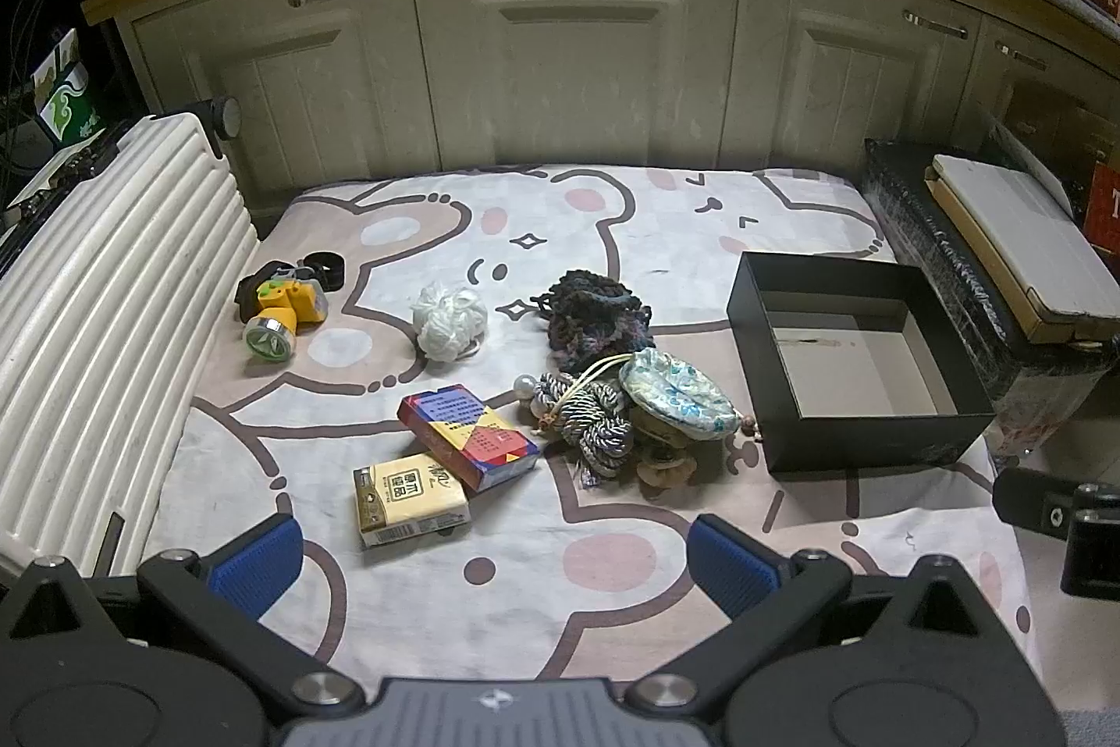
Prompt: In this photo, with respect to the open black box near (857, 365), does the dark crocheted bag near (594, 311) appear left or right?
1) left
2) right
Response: 1

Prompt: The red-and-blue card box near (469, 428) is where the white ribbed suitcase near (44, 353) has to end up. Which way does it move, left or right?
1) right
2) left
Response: 1

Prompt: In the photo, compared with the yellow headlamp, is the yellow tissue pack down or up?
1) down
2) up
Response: 1

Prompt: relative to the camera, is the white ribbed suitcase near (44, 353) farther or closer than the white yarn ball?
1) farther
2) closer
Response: 2

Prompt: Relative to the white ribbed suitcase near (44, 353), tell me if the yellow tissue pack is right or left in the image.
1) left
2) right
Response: 2

